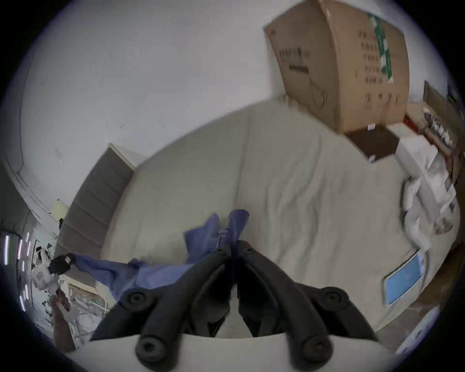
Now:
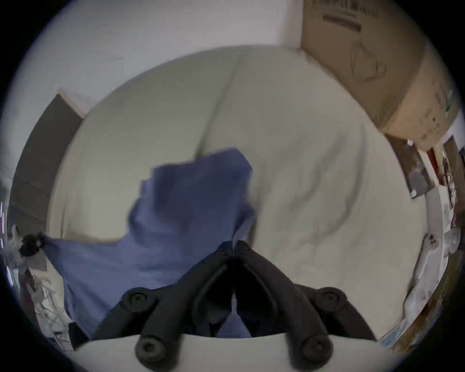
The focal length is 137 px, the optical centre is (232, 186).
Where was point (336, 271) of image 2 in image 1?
[311, 205]
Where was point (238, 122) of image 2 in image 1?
[255, 160]
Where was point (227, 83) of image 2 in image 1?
[245, 141]
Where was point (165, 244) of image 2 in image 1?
[233, 210]
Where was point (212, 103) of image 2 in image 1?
[241, 153]
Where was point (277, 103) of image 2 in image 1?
[271, 146]
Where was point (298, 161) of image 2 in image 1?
[283, 168]
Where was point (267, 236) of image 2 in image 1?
[274, 197]
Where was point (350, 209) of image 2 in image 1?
[312, 179]
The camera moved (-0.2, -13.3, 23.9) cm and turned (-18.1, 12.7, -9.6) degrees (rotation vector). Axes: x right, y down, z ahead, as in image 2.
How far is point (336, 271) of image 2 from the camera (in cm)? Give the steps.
In image 1: (311, 205)
Lens distortion: too large to triangulate
Depth ≈ 11.6 cm
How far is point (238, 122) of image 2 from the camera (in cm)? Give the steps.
In image 1: (255, 160)
Lens distortion: small
Without the rotation = (255, 160) rotated by (18.1, -12.7, 9.6) degrees = (233, 114)
Shift in y = 114 - 122 = -8 px, too small to triangulate
Depth ≈ 20.7 cm
